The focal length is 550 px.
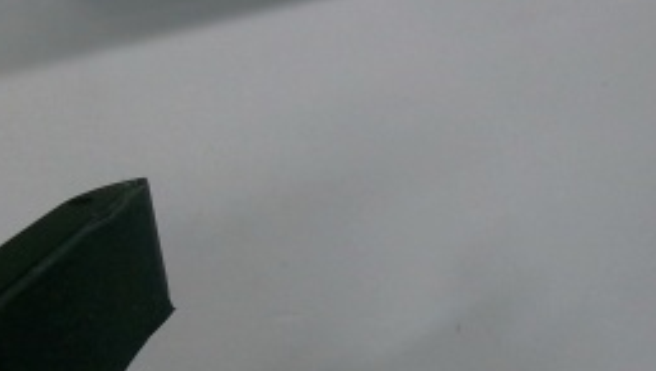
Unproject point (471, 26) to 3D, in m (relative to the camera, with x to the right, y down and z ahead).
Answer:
(0.067, -0.073, 0.253)

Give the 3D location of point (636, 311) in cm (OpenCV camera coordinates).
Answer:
(9.5, 3.9, 15.9)

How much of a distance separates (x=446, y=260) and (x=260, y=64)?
0.110m

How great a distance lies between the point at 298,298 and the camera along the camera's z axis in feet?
0.514

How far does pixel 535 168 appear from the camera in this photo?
196mm

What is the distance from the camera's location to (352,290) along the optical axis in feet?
0.522

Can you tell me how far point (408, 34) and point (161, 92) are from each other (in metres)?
0.107

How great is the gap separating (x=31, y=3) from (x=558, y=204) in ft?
0.728

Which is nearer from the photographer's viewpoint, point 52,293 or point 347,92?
point 52,293

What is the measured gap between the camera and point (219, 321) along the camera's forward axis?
0.495ft

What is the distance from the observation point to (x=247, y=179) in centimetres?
18.5

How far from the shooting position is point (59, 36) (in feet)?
0.746

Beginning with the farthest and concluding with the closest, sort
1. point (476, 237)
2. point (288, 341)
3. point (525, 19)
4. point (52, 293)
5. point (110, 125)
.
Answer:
point (525, 19), point (110, 125), point (476, 237), point (288, 341), point (52, 293)

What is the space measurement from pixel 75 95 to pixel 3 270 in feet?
0.500

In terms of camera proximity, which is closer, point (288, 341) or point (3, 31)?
point (288, 341)

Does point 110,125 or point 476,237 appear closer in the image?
point 476,237

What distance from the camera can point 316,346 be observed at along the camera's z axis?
14.7 centimetres

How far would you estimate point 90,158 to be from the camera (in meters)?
0.187

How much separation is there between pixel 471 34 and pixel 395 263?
0.432ft

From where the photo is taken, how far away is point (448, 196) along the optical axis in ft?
0.608

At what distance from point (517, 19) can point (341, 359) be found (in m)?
0.191

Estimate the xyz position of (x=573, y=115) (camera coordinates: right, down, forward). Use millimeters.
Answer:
(100, -29, 217)

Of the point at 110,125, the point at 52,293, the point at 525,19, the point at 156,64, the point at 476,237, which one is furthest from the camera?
the point at 525,19
